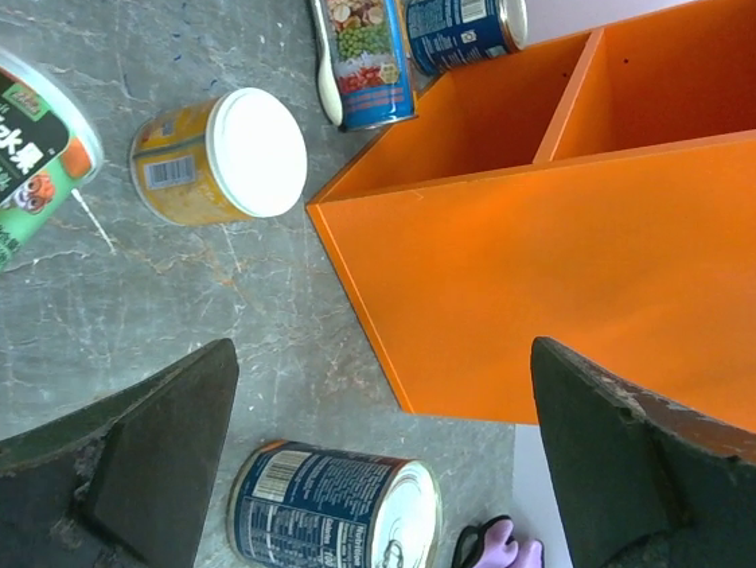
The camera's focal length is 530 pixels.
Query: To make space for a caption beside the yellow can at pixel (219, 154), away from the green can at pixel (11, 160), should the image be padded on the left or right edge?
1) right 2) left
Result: 1
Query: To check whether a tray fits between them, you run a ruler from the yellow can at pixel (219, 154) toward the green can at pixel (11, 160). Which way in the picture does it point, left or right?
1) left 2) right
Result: 1
